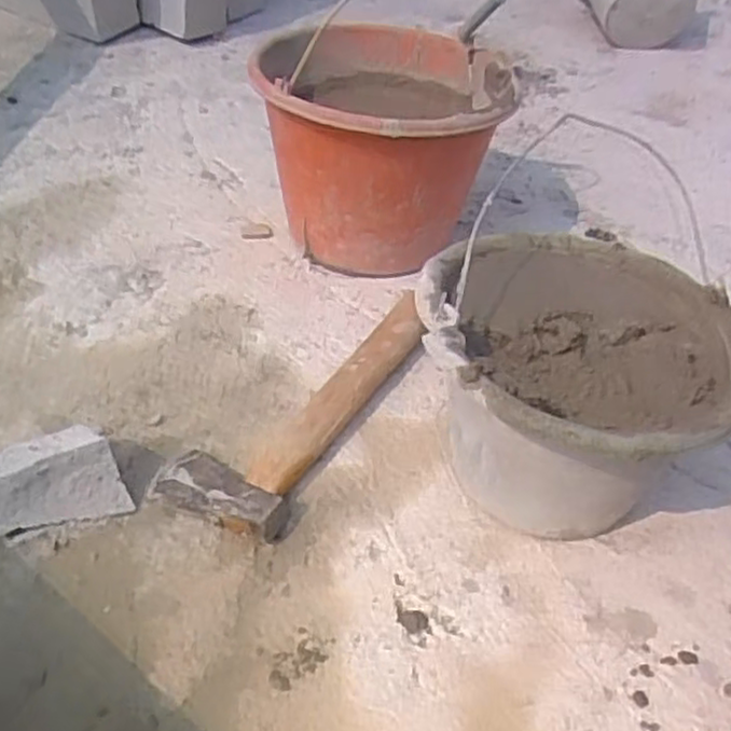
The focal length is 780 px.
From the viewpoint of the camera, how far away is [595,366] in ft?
1.96

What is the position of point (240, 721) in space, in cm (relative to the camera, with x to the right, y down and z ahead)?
(-8.0, 23.0, 51.4)

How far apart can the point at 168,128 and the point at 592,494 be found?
33.47 inches

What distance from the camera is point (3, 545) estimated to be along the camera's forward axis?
60.0 cm

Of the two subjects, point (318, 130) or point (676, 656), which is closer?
point (676, 656)

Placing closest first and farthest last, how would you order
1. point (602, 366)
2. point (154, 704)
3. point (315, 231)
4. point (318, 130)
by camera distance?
point (154, 704)
point (602, 366)
point (318, 130)
point (315, 231)

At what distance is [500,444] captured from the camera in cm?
55.9

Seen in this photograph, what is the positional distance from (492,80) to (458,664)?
609mm

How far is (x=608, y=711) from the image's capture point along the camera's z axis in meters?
0.53

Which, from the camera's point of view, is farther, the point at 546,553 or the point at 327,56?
the point at 327,56

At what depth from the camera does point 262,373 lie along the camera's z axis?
766 millimetres

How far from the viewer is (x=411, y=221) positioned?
2.719ft

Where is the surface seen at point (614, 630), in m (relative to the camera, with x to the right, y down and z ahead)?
(0.180, 0.192, 0.575)

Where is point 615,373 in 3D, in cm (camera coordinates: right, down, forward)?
(18.6, 0.6, 58.7)

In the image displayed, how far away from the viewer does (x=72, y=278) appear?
0.86 metres

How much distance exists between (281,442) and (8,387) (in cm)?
27.4

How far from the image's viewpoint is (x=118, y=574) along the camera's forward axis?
0.59 meters

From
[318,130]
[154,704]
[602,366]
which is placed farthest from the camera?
[318,130]

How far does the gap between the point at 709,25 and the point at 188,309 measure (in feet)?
4.23

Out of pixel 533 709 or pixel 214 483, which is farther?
pixel 214 483

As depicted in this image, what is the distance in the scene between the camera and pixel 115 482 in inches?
24.66

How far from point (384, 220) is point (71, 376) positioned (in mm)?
350

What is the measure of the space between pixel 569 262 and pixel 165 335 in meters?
0.40
